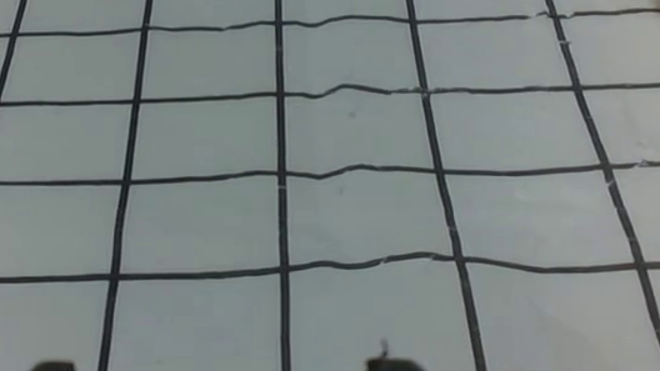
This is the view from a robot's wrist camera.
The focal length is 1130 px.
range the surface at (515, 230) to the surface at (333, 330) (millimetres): 65
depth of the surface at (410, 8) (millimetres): 414
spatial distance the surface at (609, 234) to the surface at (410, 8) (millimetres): 123
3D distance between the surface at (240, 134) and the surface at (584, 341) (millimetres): 124
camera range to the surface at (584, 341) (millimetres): 303
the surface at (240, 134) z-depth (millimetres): 362
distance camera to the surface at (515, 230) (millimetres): 332
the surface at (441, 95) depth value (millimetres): 377
